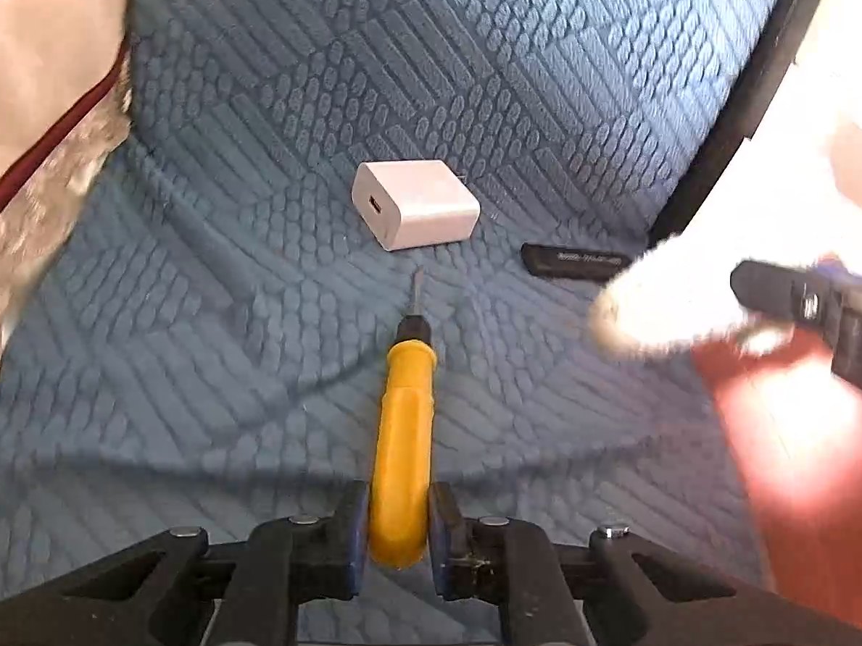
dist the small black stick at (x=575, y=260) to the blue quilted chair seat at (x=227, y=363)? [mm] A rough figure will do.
About 210mm.
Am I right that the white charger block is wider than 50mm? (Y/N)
Y.
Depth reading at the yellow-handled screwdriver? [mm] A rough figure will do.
About 165mm.
